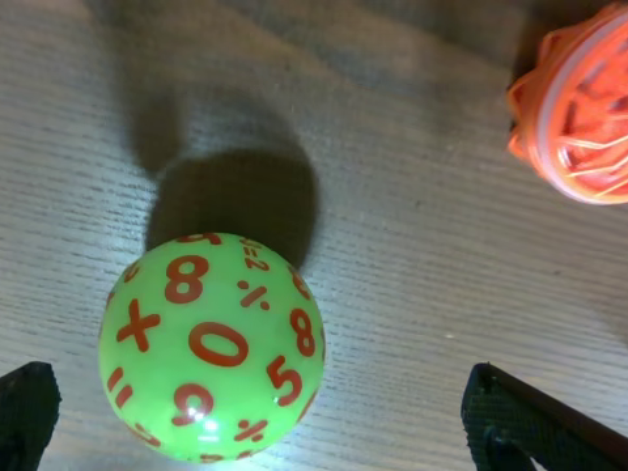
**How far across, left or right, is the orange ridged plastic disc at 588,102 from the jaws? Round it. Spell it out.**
three inches right

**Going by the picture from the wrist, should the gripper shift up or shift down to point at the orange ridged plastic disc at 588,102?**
up

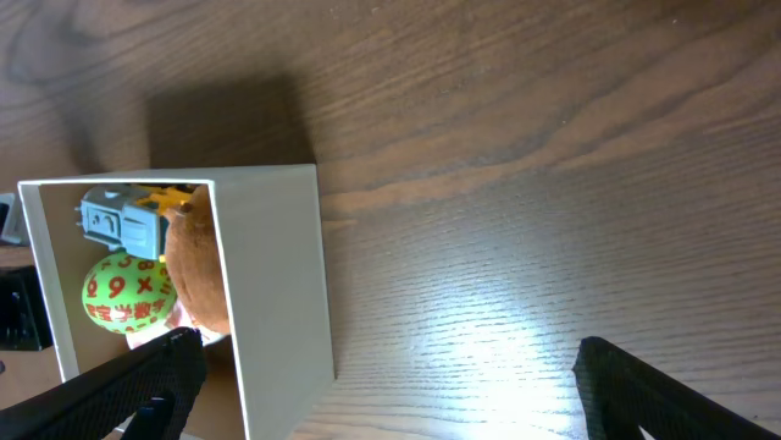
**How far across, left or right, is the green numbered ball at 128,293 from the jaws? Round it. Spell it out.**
eight inches left

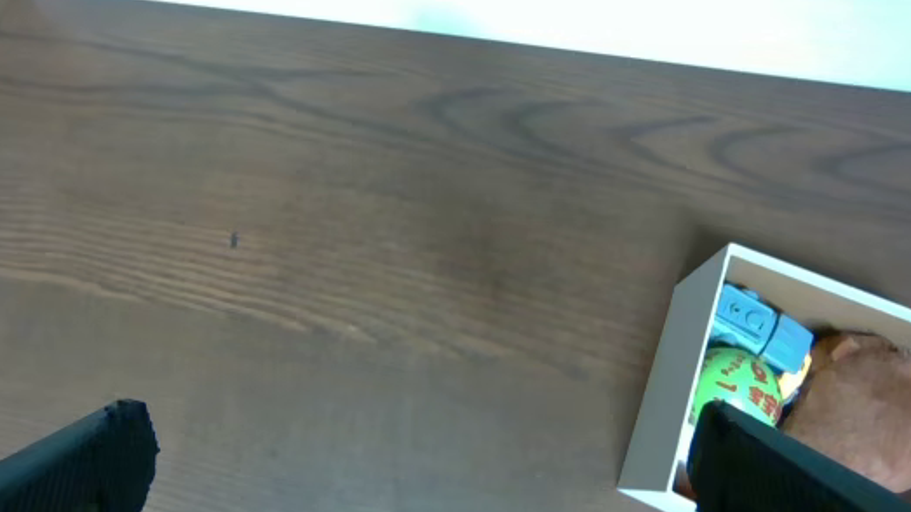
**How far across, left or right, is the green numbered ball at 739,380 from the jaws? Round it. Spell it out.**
nine inches right

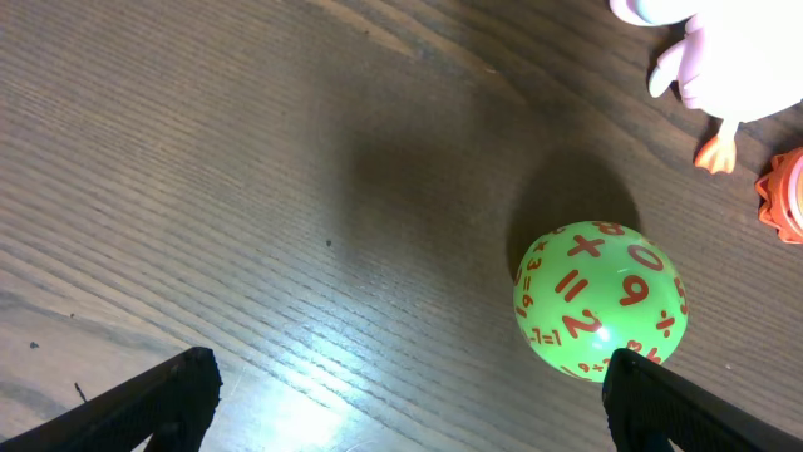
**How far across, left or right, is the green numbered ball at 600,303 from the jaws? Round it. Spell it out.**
three inches right

